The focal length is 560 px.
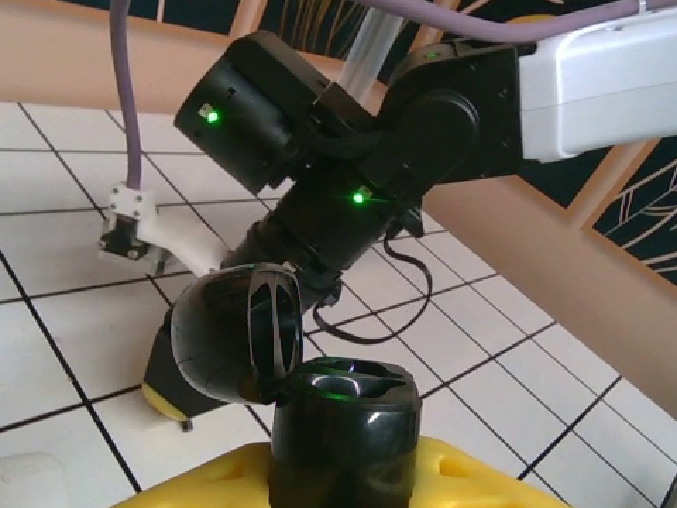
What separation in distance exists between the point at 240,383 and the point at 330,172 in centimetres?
22.4

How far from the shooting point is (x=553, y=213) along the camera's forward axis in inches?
31.35

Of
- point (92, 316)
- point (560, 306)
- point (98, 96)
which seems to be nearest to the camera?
point (92, 316)

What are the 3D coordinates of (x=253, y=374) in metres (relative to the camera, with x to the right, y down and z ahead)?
(-0.011, 0.016, 0.074)

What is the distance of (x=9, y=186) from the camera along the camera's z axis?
1.559 feet

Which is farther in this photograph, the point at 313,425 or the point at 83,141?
the point at 83,141

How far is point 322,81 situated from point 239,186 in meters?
0.378

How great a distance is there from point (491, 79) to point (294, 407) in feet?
0.700

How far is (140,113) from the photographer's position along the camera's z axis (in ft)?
2.309

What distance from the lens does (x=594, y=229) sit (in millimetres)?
765

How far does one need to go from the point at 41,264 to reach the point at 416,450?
415 millimetres

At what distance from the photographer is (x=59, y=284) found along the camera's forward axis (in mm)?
410

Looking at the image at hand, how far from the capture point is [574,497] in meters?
0.468

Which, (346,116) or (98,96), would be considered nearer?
(346,116)

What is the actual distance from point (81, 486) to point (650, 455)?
54.8 centimetres

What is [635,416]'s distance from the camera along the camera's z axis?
62.8cm

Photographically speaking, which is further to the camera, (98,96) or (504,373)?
(98,96)

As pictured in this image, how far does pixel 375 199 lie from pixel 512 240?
1.966ft

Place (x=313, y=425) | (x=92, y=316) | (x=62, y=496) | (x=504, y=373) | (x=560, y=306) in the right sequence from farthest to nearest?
(x=560, y=306), (x=504, y=373), (x=92, y=316), (x=62, y=496), (x=313, y=425)

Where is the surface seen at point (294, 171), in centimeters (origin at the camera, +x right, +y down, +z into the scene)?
(-2.4, -4.3, 29.6)

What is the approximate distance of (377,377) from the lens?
8.9cm

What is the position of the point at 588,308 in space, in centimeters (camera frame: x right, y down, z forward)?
(34.6, 7.5, 77.7)

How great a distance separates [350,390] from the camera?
8.0 centimetres
